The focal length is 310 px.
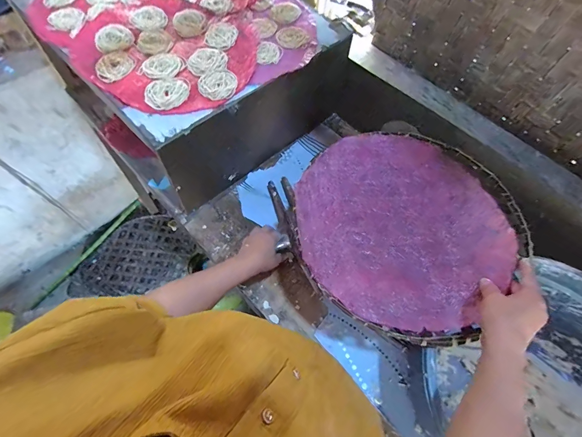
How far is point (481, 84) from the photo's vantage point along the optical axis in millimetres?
779

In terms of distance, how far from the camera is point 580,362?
0.590m

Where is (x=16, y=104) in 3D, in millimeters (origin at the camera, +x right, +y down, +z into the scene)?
(-830, -345, 924)

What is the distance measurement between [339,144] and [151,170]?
0.515m

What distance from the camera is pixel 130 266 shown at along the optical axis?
4.724 ft

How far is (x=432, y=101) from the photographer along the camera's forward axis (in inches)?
32.79

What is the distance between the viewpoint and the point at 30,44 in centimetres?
96.2

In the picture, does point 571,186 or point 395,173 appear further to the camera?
point 571,186

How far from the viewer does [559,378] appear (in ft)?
1.932

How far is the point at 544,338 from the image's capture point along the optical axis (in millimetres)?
638

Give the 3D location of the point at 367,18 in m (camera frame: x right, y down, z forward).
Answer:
(0.246, -0.645, 0.985)

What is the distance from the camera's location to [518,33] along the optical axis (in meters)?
0.648

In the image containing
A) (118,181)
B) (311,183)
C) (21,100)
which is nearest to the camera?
(311,183)

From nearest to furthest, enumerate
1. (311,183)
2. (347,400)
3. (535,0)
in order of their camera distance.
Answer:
(347,400) → (311,183) → (535,0)

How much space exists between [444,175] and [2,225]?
1.495 m

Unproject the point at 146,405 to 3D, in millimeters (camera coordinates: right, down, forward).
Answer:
(-101, 130, 213)

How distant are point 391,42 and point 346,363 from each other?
2.815 feet

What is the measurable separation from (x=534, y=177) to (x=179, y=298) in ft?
2.516

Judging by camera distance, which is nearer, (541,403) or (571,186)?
(541,403)

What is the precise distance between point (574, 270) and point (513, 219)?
6.23 inches

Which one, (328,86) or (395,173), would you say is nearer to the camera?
(395,173)

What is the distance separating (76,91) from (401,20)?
3.040 feet

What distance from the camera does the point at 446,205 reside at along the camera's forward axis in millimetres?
541
